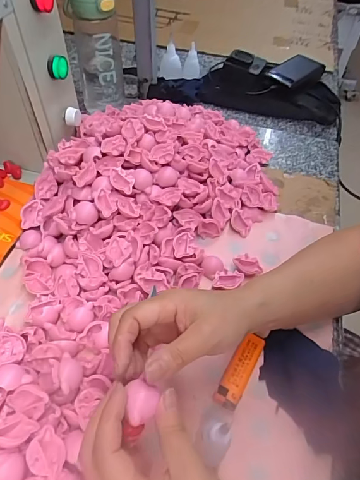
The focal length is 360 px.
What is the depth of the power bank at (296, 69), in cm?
73.4
